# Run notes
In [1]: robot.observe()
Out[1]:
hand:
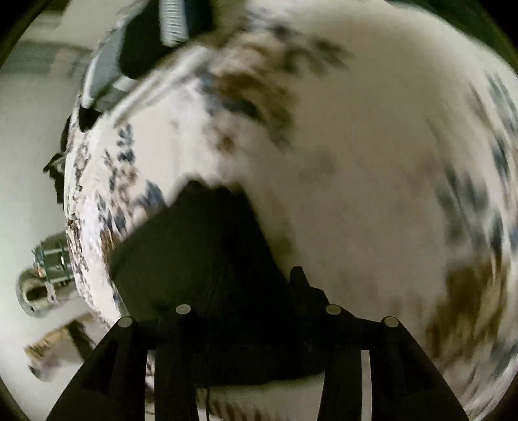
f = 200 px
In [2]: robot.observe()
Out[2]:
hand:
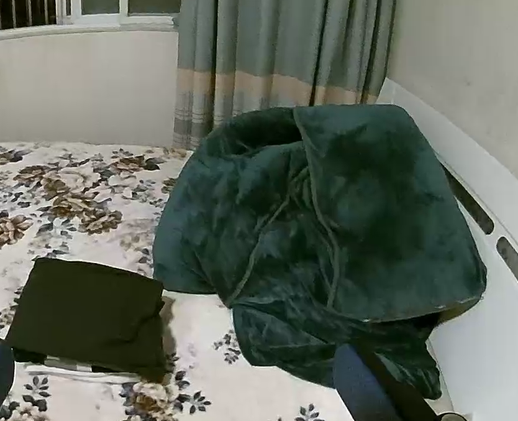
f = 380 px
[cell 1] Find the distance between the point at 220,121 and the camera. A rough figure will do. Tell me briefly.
21 cm from the camera.
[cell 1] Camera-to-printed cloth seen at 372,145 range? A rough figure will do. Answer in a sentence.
It's roughly 14 cm from the lens.
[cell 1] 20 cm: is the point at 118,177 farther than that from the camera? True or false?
true
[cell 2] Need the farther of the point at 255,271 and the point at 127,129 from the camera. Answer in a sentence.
The farther one is the point at 127,129.
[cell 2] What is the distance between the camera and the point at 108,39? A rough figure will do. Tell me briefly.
Roughly 149 cm from the viewpoint.
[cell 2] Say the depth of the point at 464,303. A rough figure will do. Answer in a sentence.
It's 88 cm away.
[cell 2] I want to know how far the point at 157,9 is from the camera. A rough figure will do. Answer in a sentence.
The camera is 157 cm from the point at 157,9.
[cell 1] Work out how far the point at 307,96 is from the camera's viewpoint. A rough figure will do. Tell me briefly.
Approximately 16 cm.
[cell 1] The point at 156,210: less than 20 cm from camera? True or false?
false
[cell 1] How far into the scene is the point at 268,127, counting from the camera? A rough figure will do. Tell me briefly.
Somewhere near 19 cm.
